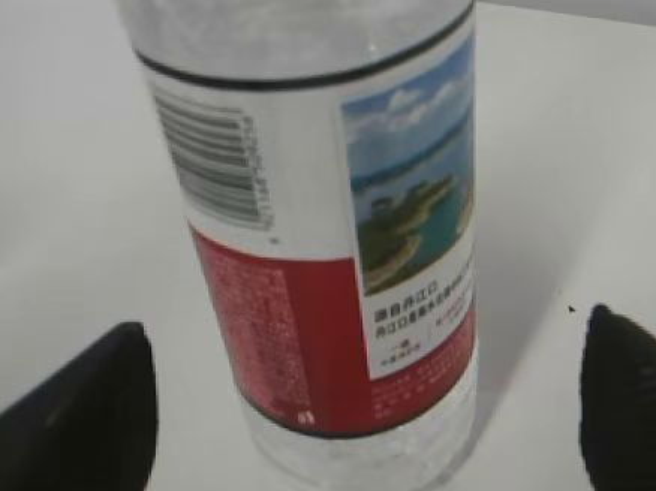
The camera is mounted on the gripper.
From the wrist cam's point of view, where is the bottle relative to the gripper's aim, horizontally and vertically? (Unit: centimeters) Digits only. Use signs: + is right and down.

[-0.6, -2.3]

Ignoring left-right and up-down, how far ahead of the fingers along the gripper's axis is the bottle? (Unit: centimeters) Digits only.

1.6

